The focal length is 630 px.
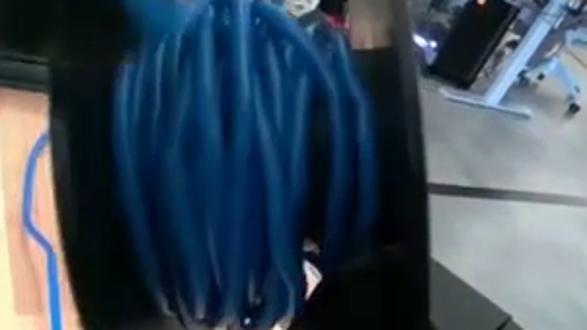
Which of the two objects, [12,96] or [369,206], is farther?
[12,96]

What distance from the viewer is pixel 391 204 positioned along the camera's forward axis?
91 mm

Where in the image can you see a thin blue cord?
(231, 176)

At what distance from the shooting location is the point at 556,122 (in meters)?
3.48

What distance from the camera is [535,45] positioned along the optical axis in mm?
3096

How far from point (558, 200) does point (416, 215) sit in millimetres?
2864

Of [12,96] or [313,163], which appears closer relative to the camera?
[313,163]

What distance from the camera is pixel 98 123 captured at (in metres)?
0.09

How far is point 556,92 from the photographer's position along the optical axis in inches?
153.07

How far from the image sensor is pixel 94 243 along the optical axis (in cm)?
9.3

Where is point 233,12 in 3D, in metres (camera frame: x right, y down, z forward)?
(-0.010, -0.025, 0.102)

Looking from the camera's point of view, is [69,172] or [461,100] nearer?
[69,172]

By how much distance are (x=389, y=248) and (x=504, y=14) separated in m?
3.21

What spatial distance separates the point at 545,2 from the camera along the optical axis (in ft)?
9.65

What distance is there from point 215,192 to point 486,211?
2.39 metres

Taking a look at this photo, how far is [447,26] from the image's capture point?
3.20 meters

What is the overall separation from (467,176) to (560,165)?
2.656 feet

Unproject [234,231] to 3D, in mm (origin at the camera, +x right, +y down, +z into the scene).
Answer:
(-9, 10, 97)
